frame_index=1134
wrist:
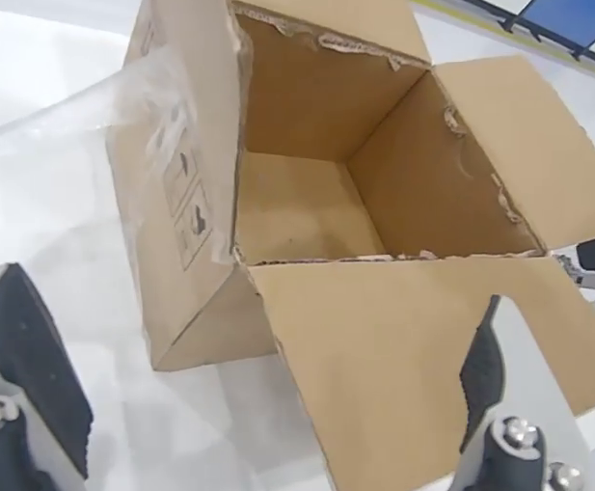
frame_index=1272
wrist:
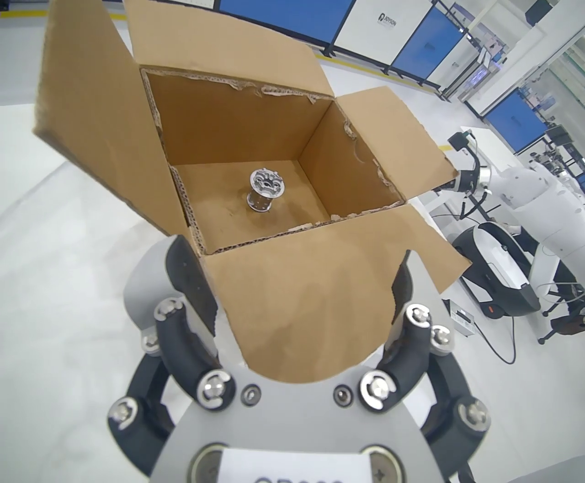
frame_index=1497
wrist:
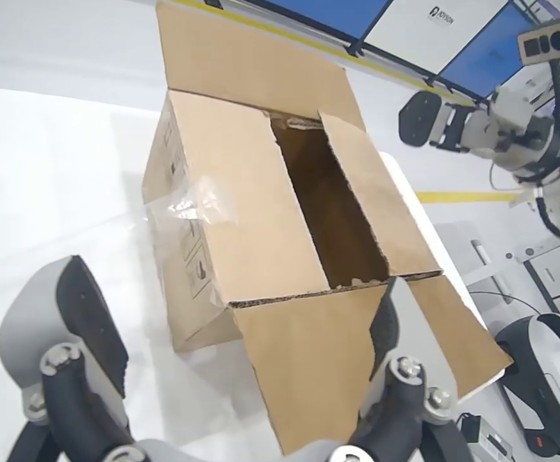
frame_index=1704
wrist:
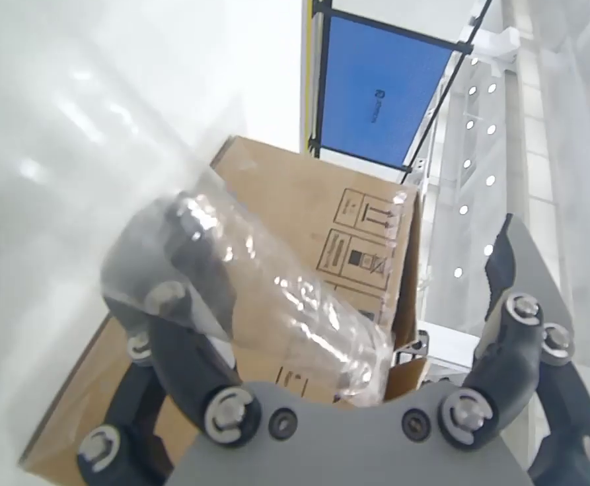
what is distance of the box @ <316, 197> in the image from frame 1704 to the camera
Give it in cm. 23.7cm, roughly.
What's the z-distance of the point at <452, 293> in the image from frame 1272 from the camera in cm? Roughly 152.3cm from the viewpoint.
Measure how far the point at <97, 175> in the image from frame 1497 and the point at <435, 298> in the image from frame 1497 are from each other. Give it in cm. I'd say 44.7cm.
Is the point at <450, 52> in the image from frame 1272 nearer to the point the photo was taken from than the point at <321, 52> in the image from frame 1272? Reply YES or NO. NO
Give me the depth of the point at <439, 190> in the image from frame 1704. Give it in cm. Maybe 641.8cm.
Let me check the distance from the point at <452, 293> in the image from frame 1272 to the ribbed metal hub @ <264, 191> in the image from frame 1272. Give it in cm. Roughly 171.2cm in a straight line.
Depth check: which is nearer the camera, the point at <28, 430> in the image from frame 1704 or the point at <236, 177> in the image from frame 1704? The point at <28, 430> in the image from frame 1704 is closer to the camera.
